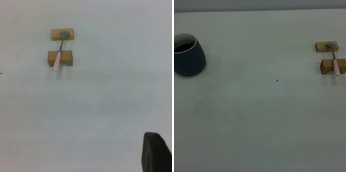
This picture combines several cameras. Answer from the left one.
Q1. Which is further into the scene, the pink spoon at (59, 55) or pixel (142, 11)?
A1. Pixel (142, 11).

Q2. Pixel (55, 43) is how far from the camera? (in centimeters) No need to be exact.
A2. 60 cm.

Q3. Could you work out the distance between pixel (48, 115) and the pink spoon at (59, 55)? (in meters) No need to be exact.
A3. 0.15 m.

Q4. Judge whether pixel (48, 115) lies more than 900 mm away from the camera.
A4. Nope.

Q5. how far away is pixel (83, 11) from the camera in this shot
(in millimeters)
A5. 664 mm.

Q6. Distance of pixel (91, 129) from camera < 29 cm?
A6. Nope.

